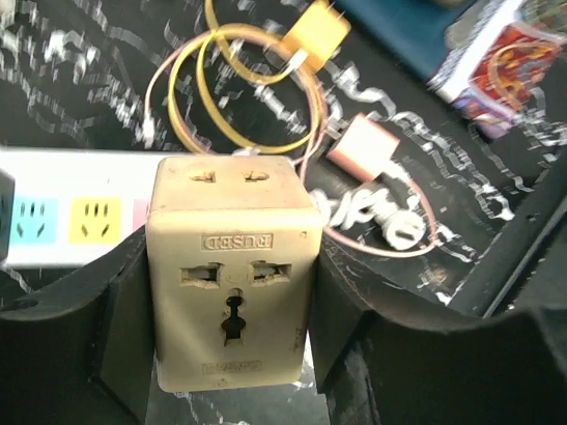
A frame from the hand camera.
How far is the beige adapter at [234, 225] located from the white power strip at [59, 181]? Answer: approx 8.6 inches
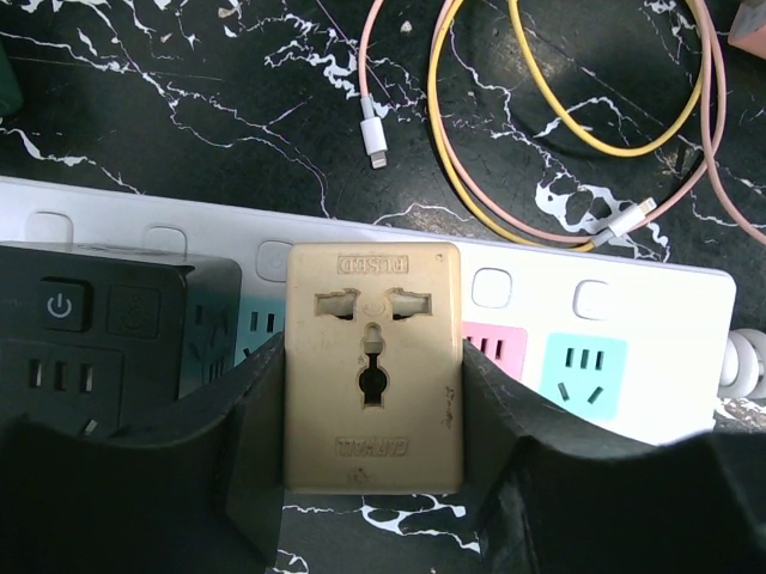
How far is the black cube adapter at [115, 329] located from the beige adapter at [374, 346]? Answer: approx 2.6 inches
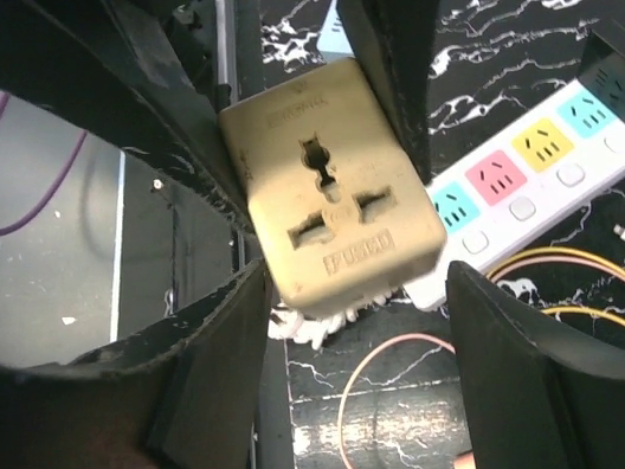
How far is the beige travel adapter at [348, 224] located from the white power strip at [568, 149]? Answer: approx 10.6 inches
